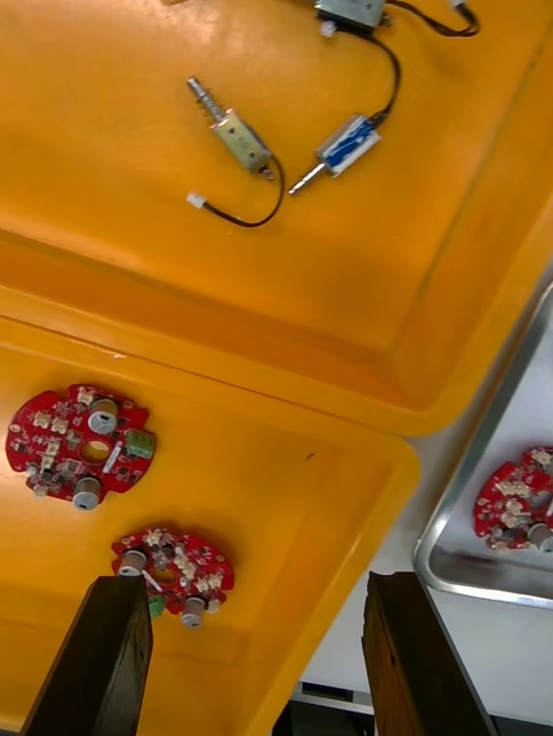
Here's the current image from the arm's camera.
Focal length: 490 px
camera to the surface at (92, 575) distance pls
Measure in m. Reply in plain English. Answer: From the lens, the surface at (92, 575) is about 0.368 m away.
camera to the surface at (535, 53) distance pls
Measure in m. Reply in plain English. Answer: From the lens, the surface at (535, 53) is about 0.248 m away.
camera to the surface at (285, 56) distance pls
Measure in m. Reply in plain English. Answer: From the lens, the surface at (285, 56) is about 0.238 m away.
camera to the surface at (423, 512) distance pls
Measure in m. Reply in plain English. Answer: From the lens, the surface at (423, 512) is about 0.367 m away.
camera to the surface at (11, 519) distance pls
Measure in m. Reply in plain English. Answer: From the lens, the surface at (11, 519) is about 0.341 m away.
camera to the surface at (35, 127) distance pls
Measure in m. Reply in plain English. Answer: From the lens, the surface at (35, 127) is about 0.242 m away.
